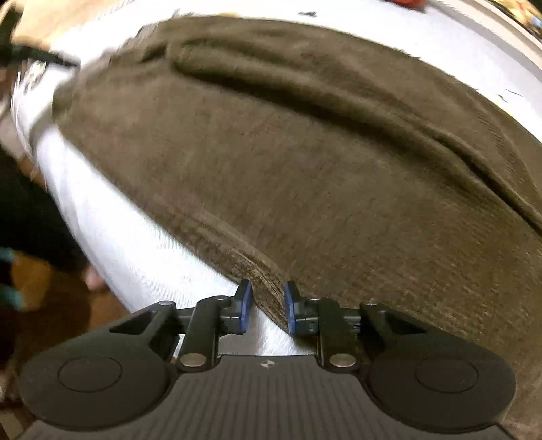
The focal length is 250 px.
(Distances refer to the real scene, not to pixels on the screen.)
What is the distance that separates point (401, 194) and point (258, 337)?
0.16 m

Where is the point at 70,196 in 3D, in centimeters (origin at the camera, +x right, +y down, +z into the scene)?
(-22.9, -3.5, 22.4)

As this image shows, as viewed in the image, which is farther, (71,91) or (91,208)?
(71,91)

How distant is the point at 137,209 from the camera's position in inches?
7.83

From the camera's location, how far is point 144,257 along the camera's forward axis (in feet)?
0.60

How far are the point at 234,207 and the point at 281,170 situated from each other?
0.161ft

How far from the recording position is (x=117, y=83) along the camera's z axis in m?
0.29

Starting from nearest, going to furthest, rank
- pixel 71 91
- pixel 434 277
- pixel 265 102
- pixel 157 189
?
pixel 434 277
pixel 157 189
pixel 265 102
pixel 71 91

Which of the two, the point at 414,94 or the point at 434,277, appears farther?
the point at 414,94

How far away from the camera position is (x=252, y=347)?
14.9cm

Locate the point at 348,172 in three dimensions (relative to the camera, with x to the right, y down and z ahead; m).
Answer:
(0.065, -0.045, 0.200)

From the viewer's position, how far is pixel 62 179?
0.770 feet

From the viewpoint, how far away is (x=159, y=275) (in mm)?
177

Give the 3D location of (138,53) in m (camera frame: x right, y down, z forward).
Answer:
(-0.219, -0.289, 0.310)

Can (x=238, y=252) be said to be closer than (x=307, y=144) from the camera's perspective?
Yes

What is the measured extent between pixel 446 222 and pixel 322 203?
0.11m

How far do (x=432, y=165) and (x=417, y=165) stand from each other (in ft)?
0.05

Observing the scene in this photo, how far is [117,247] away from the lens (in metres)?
0.19

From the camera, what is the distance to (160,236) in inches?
7.38

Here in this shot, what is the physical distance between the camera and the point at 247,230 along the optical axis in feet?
0.60

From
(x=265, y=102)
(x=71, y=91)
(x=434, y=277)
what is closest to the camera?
(x=434, y=277)

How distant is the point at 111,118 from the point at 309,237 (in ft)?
0.91

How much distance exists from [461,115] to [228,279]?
0.32 metres
